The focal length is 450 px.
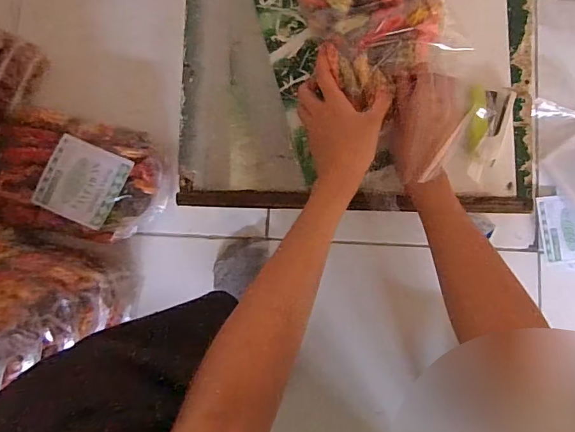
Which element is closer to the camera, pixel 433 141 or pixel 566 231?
pixel 433 141

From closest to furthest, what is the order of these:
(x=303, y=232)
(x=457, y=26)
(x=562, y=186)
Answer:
1. (x=303, y=232)
2. (x=457, y=26)
3. (x=562, y=186)

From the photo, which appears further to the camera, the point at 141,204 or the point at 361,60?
the point at 141,204

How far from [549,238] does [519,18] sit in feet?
1.074

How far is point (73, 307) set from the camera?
561mm

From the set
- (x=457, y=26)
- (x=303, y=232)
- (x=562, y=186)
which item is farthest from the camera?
(x=562, y=186)

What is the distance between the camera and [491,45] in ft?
1.539

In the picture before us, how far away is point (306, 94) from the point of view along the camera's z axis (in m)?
0.458

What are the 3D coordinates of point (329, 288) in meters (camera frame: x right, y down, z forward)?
(0.063, 0.098, 0.644)

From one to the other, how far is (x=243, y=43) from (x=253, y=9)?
4.2 cm

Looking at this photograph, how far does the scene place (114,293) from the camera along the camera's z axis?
640 mm

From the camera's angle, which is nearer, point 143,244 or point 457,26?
point 457,26

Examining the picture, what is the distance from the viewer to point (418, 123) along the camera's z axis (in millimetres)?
422

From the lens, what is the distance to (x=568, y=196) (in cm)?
61.7

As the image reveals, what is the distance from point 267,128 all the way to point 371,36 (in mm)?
154

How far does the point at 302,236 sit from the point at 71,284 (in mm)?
341

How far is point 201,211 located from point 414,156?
14.24 inches

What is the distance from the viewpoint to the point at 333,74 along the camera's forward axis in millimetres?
439

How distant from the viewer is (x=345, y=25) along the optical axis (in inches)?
17.08

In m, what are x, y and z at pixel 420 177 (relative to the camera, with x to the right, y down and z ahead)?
(0.126, -0.036, 0.408)

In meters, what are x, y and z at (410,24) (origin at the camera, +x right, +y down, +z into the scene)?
(0.129, -0.200, 0.436)

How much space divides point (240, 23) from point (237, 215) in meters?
0.282

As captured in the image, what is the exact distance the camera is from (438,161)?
410mm
